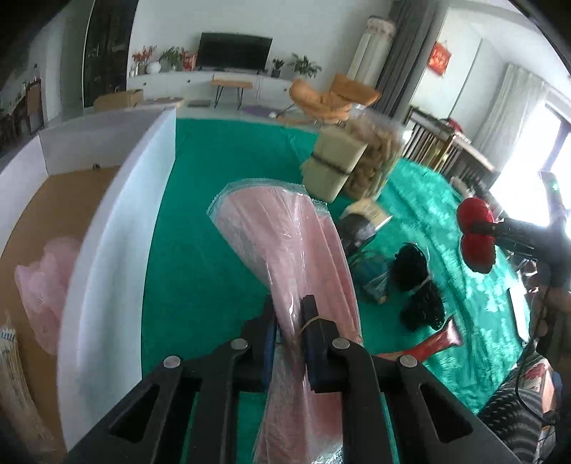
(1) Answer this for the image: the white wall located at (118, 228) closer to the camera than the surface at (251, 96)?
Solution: yep
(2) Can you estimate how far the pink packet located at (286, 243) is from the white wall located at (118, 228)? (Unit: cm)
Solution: About 12.2cm apart.
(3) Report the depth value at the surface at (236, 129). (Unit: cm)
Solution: Around 45.6cm.
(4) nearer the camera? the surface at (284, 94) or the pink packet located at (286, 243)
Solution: The pink packet located at (286, 243) is in front.
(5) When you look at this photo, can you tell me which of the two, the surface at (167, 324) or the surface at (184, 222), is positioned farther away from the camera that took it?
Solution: The surface at (184, 222) sits farther back.
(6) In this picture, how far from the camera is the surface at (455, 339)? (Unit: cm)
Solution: Its depth is about 18.4cm.
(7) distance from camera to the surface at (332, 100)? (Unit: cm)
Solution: It's roughly 174.7cm from the lens.
